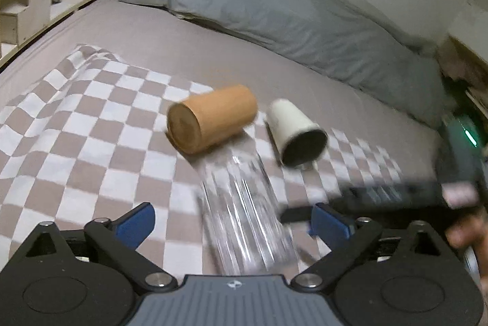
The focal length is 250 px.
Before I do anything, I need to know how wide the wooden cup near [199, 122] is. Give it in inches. Close to 2.7 inches.
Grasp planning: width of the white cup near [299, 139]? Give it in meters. 0.071 meters
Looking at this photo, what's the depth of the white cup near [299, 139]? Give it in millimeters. It's about 394 millimeters away.
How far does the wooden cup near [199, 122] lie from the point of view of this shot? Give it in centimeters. Approximately 29.7 centimeters.
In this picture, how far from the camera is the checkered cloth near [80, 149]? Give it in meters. I'd say 0.268 meters.
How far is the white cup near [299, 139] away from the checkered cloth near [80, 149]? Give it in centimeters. About 31.7 centimeters.
